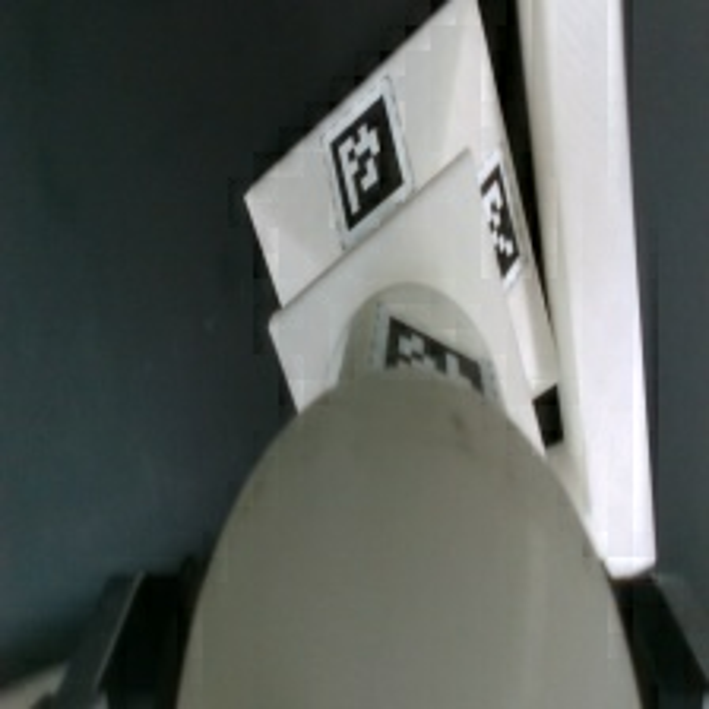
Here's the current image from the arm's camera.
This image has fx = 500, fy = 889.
**Question:** Along the viewing direction, how far away is the point at (283, 235)?
A: 8 cm
B: 18 cm
**Answer:** B

**Question:** how far is the point at (26, 229) from the point at (147, 413) in real life
A: 6 cm
B: 3 cm
C: 1 cm
D: 2 cm
**Answer:** A

**Question:** Would the point at (147, 413) be farther from the viewpoint than the point at (564, 280)?
A: No
B: Yes
**Answer:** B

**Question:** Depth to the point at (26, 229), please.
A: 13 cm
B: 19 cm
**Answer:** B

**Question:** How far from the camera would you say the point at (80, 517) is?
A: 12 cm
B: 22 cm
**Answer:** B

